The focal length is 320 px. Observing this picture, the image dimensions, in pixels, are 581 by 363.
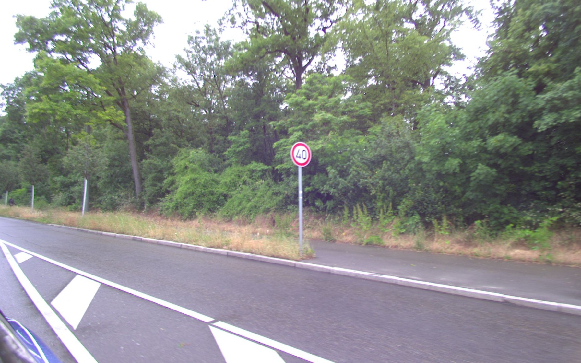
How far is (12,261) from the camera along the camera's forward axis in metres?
7.44

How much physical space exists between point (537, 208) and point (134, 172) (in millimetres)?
27408

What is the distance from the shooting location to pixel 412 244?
1018 centimetres

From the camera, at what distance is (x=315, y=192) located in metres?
15.0

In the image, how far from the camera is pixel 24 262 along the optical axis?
734 centimetres

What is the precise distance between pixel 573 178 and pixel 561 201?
86 cm

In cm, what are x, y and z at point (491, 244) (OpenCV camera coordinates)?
(573, 174, 917)

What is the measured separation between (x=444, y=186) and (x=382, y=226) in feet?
8.16

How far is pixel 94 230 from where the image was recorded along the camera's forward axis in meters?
14.3

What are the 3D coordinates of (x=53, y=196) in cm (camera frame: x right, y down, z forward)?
(-2938, 178, 4046)

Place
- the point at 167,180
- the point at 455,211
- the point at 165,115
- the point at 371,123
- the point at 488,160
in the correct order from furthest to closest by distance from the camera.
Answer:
the point at 165,115
the point at 167,180
the point at 371,123
the point at 455,211
the point at 488,160

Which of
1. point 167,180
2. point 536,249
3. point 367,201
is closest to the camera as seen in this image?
point 536,249

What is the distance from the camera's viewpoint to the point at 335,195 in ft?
44.1

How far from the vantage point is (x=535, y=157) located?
10.5 meters

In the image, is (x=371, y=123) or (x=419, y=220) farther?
(x=371, y=123)

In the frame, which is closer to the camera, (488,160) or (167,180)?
(488,160)

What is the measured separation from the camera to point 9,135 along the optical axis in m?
49.4

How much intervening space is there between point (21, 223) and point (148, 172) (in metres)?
8.83

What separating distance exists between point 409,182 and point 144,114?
32.4 m

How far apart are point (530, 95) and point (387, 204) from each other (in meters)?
5.48

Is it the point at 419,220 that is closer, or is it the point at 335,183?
the point at 419,220

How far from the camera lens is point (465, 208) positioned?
41.5 feet

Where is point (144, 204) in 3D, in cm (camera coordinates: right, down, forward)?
(-1225, 186, 2720)
